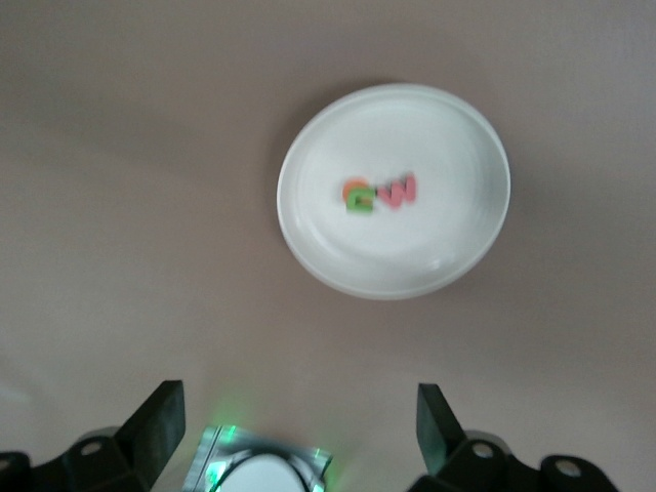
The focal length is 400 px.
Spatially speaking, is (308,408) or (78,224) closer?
(78,224)

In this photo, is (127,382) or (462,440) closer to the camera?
(462,440)

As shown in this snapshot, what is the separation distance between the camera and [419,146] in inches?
12.97

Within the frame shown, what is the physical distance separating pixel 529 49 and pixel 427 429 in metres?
0.289

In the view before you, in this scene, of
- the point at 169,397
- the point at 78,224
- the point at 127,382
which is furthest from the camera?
the point at 127,382

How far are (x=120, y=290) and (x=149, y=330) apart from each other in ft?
0.205

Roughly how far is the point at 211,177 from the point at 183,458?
1.579 ft

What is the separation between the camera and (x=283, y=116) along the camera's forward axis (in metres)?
0.328

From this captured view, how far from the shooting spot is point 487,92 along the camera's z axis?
1.021ft

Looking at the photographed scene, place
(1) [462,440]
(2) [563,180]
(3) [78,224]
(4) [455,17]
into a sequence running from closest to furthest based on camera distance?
(1) [462,440]
(4) [455,17]
(2) [563,180]
(3) [78,224]

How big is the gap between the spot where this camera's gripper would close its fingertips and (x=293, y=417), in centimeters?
41.9

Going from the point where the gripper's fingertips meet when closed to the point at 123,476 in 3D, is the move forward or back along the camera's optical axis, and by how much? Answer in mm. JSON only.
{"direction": "back", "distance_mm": 73}

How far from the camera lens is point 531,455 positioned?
1.818 feet

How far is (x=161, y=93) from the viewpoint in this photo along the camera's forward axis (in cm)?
32.3

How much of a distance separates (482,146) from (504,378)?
0.303m

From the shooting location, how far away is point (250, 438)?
1.886 feet

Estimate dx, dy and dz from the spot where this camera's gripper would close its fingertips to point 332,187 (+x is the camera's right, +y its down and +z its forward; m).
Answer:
(0.013, -0.113, 0.189)

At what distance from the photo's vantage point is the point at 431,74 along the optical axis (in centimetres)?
30.6

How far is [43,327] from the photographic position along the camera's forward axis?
474 mm

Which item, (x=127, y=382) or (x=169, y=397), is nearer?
(x=169, y=397)

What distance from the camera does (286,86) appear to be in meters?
0.316

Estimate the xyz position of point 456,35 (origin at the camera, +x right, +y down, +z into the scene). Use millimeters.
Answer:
(93, -157, 291)

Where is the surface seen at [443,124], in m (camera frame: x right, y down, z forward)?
(0.090, -0.099, 0.317)

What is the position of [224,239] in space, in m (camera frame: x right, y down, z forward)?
(-0.106, -0.008, 0.397)

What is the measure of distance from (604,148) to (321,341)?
33.7 cm

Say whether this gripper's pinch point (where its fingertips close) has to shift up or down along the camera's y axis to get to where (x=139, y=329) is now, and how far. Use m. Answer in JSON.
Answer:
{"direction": "down", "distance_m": 0.038}
